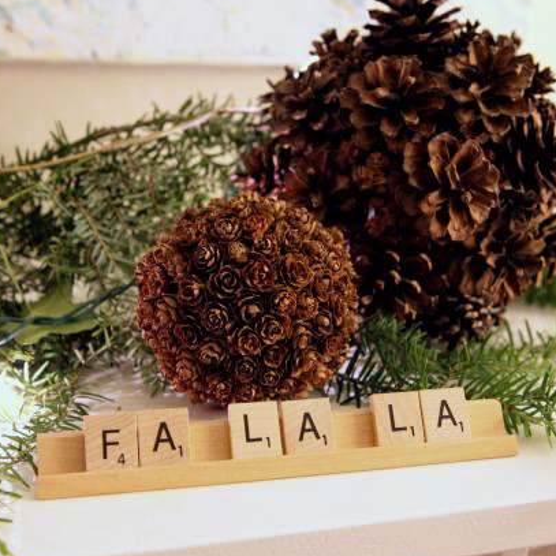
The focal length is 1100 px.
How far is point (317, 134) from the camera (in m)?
0.498
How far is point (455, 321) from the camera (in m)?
0.511
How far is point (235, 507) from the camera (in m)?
0.384
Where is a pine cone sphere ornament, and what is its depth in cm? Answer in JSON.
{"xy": [428, 161], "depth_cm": 45.9}
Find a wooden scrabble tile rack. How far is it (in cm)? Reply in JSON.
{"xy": [282, 466], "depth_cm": 40.6}
